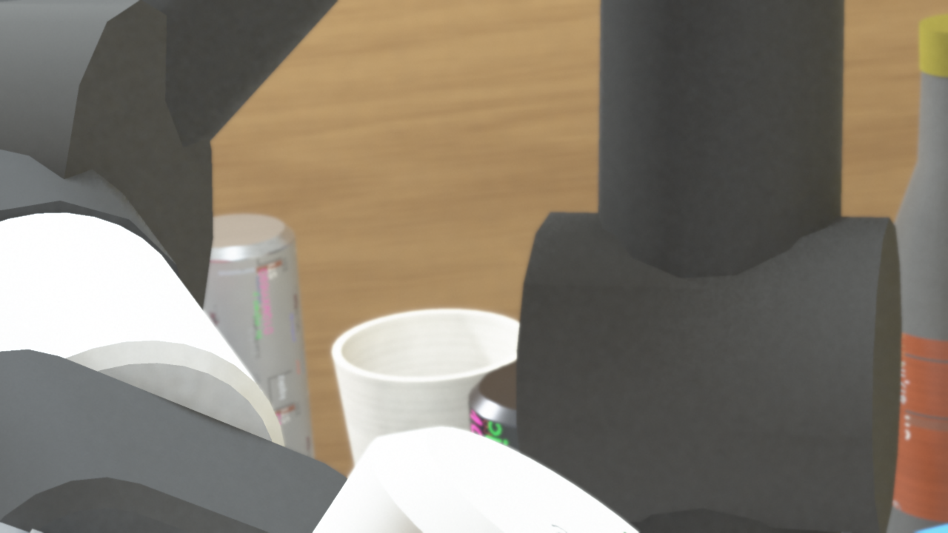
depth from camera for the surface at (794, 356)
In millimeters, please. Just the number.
725
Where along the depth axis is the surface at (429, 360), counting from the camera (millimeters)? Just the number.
1100
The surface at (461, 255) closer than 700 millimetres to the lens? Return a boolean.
False
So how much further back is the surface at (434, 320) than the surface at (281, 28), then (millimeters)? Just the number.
474
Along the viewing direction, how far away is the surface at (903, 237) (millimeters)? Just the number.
1024
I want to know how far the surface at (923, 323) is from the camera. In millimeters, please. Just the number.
1021
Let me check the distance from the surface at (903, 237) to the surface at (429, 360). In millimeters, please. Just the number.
202
